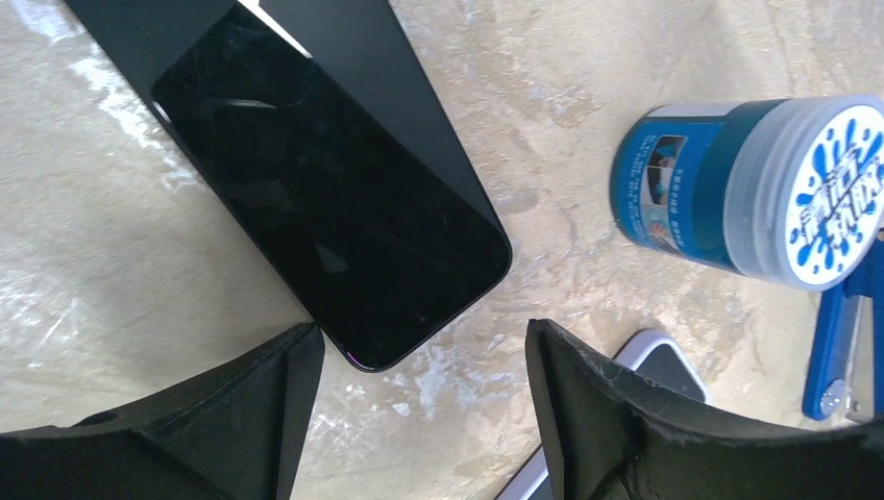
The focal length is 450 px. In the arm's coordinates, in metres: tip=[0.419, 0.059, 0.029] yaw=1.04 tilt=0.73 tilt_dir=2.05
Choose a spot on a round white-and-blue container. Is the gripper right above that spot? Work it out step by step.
Round white-and-blue container: at (746, 179)
Going straight down, the gripper lands at: (412, 318)
Error right in the image ≈ 0.093 m
Error up in the image ≈ 0.050 m
Image right, in the arm's axes = (cos(yaw), sin(yaw)) = (cos(1.04), sin(1.04)) = (0.506, 0.862)
Image up, in the arm's axes = (-sin(yaw), cos(yaw)) = (-0.862, 0.506)
Move = error right × image right + error up × image up = 0.093 × (0.506, 0.862) + 0.050 × (-0.862, 0.506) = (0.004, 0.105) m
Target = tip + move = (0.419, 0.059) + (0.004, 0.105) = (0.423, 0.164) m
Distance to move = √(0.004² + 0.105²) = 0.105 m
Lined up (within 0.02 m)? 0.105 ≥ 0.02, so no
